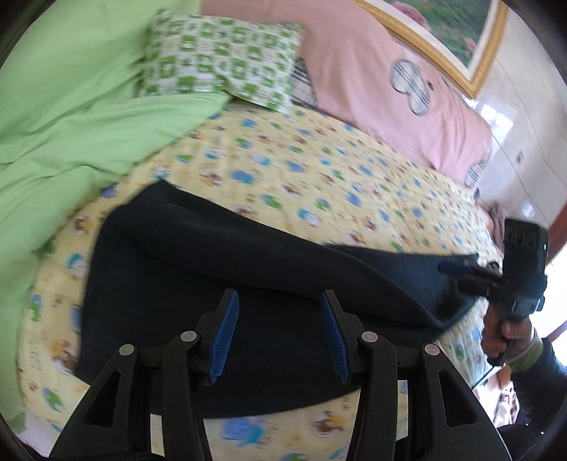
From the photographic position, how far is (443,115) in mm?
528

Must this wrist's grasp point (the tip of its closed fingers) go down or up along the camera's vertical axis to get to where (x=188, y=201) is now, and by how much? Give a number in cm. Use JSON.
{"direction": "up", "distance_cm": 7.0}

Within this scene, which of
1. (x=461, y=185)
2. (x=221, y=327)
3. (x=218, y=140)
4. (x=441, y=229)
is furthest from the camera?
(x=461, y=185)

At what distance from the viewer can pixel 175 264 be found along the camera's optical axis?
6.63 inches

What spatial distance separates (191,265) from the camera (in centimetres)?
16.8

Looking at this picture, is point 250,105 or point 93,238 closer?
point 93,238

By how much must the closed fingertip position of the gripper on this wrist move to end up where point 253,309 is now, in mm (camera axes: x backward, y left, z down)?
(-47, 21, 24)

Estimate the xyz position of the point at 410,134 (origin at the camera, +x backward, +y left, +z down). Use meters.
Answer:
(-0.576, -0.440, -0.348)

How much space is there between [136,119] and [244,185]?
8.04 inches

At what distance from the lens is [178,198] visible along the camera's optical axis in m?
0.193

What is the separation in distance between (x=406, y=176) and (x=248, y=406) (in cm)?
62.0

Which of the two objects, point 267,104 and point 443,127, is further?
point 443,127

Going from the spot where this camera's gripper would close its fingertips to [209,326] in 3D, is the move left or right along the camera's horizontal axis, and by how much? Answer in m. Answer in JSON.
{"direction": "left", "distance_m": 0.029}

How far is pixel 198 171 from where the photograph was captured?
0.289 meters

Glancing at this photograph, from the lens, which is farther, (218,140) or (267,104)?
(267,104)

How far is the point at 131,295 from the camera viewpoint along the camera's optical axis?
14.1 cm

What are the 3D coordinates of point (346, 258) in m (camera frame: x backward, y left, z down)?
(-0.214, -0.068, 0.020)

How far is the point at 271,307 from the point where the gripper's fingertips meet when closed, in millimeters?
59

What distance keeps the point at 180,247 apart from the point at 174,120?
0.269 metres

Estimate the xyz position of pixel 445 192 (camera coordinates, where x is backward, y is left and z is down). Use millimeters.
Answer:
(-585, -578, -161)

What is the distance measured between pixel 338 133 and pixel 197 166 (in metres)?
0.394

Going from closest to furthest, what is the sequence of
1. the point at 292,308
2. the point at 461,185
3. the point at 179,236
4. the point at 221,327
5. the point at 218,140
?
the point at 221,327, the point at 179,236, the point at 292,308, the point at 218,140, the point at 461,185

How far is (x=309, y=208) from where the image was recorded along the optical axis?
0.317m

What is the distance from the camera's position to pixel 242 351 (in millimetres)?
153

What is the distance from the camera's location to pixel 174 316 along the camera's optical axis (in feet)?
0.480

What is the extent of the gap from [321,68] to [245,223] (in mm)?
509

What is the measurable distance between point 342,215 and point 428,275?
176 mm
